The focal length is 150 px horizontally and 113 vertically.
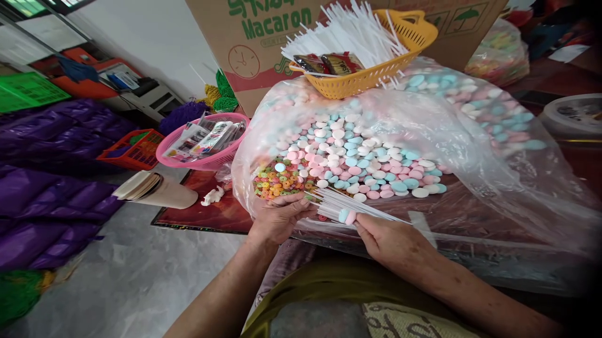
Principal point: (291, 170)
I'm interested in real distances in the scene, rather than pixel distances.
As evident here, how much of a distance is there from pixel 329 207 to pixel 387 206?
0.119 meters

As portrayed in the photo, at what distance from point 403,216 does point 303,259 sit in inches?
9.75

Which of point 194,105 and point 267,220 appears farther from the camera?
point 194,105

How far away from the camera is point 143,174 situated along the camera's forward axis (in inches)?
12.26

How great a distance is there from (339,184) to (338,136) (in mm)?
142

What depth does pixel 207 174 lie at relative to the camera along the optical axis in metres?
0.488

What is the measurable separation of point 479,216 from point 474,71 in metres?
0.494

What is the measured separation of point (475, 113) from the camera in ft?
0.992

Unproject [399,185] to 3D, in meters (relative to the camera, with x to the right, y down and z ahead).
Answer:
(0.222, 0.041, 0.304)

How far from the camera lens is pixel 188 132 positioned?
426 mm

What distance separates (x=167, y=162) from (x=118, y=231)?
1.877m

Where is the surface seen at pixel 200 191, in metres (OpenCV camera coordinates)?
(-0.278, 0.084, 0.444)

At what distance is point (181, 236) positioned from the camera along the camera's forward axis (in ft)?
3.684

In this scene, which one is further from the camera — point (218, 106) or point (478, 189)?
point (218, 106)

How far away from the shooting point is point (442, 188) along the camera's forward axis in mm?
294

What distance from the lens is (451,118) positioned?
21.0cm

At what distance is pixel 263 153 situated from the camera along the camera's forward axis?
35.2 centimetres

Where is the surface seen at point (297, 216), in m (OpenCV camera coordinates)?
(0.010, 0.110, 0.269)

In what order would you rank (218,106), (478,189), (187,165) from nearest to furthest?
1. (478,189)
2. (187,165)
3. (218,106)

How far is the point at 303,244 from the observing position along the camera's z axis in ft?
1.171

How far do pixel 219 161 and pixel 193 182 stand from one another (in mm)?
172

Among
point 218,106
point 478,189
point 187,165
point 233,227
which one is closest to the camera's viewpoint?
point 478,189
